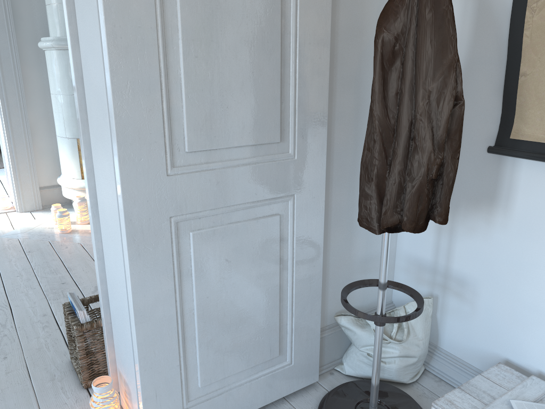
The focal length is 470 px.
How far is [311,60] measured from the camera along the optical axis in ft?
4.58

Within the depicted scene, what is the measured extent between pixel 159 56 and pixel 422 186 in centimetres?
73

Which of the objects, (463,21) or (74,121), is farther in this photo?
(74,121)

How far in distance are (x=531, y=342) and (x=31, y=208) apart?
12.2 feet

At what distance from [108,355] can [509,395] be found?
1.31 meters

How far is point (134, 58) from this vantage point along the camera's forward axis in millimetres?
1111

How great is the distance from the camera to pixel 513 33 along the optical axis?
1402 mm

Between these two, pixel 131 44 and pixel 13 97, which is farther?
pixel 13 97

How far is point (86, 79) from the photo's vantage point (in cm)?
131

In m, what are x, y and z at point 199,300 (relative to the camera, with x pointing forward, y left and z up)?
(1.39, 0.21, -0.26)

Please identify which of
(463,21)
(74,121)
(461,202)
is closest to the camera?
(463,21)

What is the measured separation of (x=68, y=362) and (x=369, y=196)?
142 centimetres

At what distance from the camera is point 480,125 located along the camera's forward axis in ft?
5.17

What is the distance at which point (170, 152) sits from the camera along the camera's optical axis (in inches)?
48.1

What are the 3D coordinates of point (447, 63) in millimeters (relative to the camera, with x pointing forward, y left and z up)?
(1125, -417, 356)

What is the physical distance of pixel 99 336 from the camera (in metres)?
1.76

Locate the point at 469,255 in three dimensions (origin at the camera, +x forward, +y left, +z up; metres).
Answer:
(1.69, -0.71, -0.15)

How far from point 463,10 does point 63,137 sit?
9.89 ft

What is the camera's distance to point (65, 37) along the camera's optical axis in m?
3.30

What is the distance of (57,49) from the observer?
3356 mm

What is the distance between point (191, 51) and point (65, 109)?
2.68 m

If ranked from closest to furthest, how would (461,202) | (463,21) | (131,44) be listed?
(131,44) < (463,21) < (461,202)

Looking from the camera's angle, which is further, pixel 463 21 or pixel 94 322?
pixel 94 322
